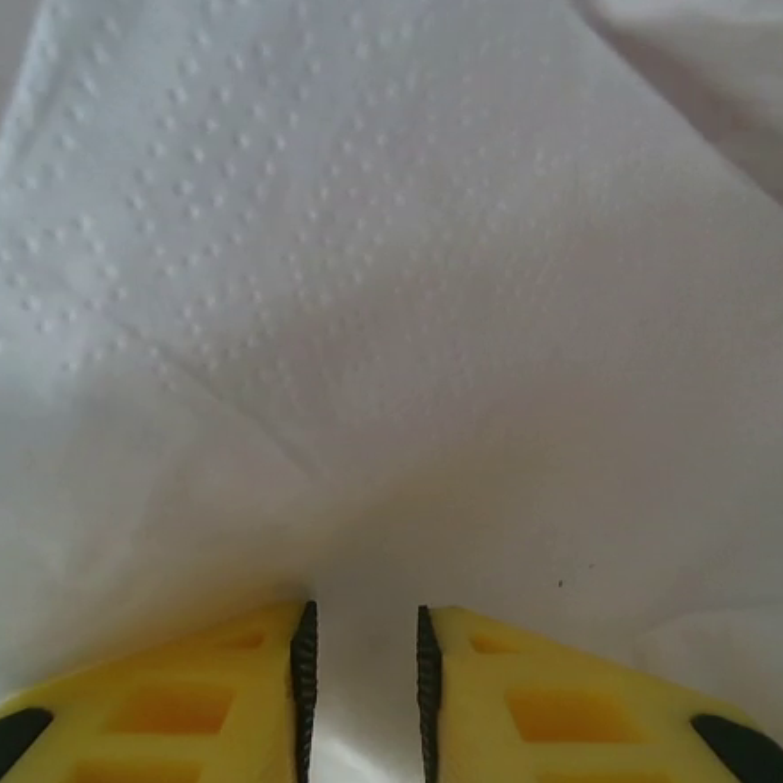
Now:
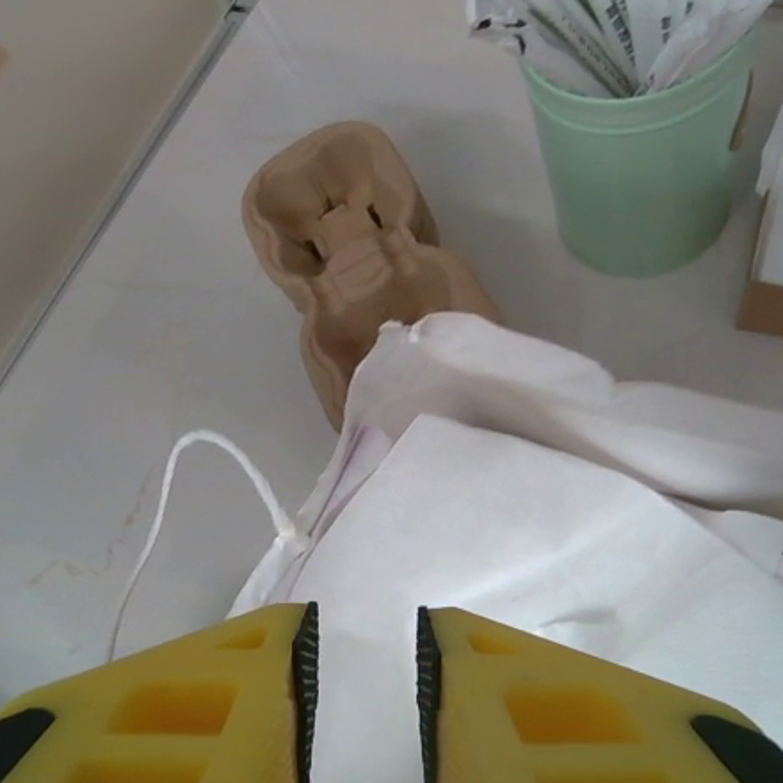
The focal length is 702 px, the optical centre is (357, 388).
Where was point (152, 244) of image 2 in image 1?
[25, 23]
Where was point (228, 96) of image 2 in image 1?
out of view
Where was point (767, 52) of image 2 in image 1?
out of view
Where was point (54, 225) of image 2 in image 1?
out of view
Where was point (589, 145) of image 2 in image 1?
out of view
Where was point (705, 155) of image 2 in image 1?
out of view
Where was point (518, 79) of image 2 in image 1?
out of view
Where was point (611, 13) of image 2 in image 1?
out of view
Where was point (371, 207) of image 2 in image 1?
out of view
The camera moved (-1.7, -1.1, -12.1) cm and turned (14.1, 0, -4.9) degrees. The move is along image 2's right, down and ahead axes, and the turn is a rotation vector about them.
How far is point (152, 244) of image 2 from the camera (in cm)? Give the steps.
Same point in image 1: (25, 23)
Lens distortion: small
Without the rotation = (25, 23) rotated by (-14.1, 0, 4.9) degrees = (78, 197)
Shift in x = 78 - 152 = -74 px
Pixels from centre = 78 - 357 = -279 px
Depth = (focal length · move right - pixels from centre · move ahead) / shift = (702 · (-1.7) - (-279) · (-12.1)) / (-74) = (-1193.4 - 3375.9) / (-74) = -4569.3 / (-74) = 61.7 cm
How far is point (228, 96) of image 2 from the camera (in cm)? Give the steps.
Same point in image 1: out of view, so can't triangulate
Depth by eye ≈ 64.5 cm
